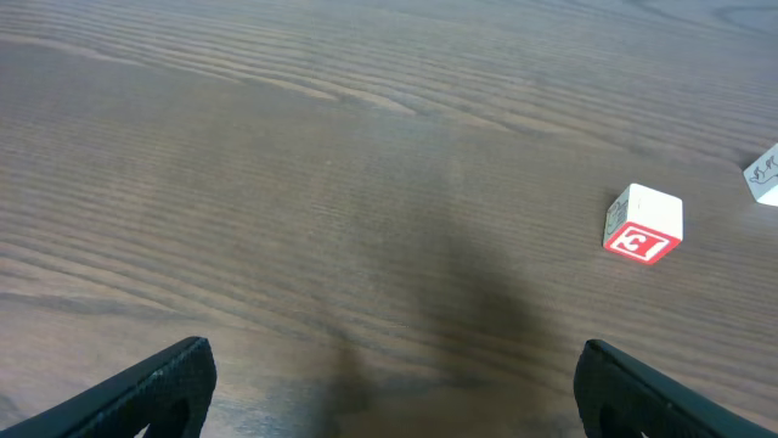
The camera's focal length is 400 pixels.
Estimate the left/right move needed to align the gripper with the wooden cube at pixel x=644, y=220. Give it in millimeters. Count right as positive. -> +140
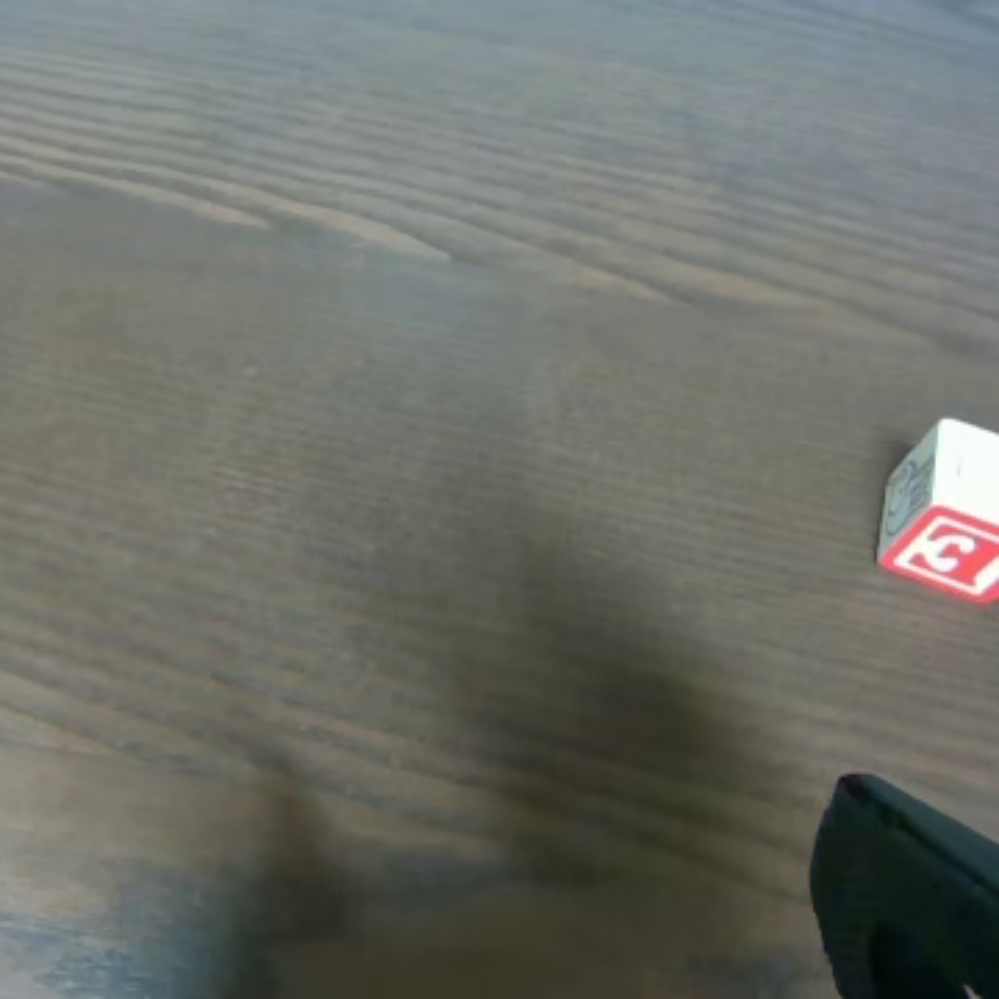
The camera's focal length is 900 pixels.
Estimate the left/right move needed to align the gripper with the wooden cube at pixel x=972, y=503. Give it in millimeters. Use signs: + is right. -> +140
